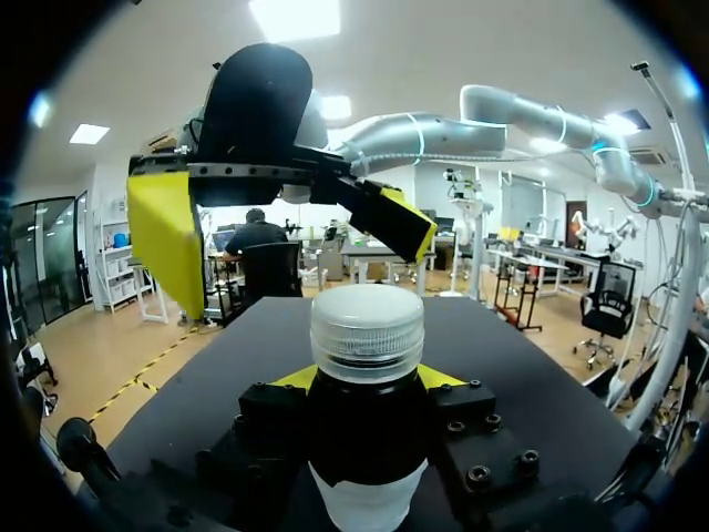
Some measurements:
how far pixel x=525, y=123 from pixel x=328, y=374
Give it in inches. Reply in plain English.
23 inches or so.
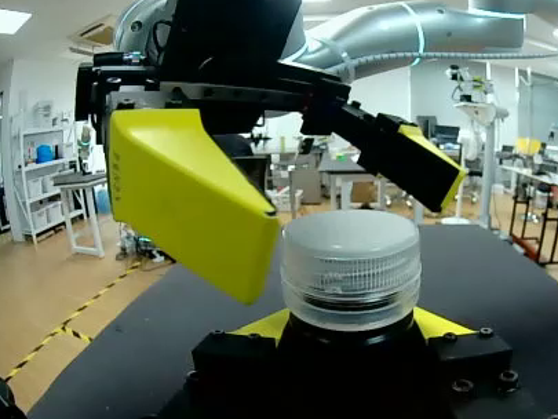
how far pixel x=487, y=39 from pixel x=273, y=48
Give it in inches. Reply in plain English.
16 inches or so.
